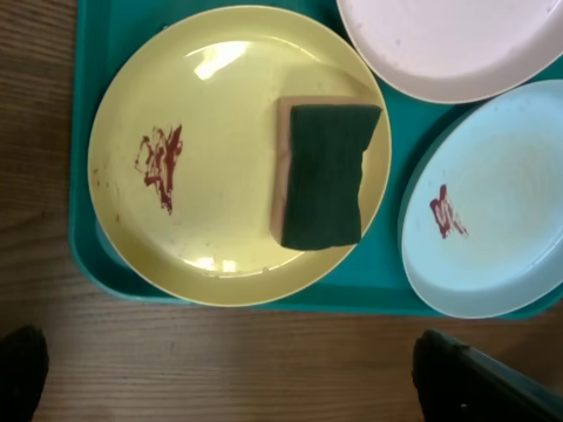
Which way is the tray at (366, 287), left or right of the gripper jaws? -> Right.
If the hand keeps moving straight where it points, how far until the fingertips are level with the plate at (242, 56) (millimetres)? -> ~171 mm.
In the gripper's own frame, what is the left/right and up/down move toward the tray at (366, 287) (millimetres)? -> 109 mm to the right, 116 mm down.
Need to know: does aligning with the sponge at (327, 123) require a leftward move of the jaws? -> No.
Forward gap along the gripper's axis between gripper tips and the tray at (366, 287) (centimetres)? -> ~17.6 cm.
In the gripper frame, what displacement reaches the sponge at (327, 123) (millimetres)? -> 55 mm to the right, 22 mm up, 145 mm forward.
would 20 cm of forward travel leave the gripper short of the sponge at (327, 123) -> No.
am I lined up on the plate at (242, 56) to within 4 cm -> No.
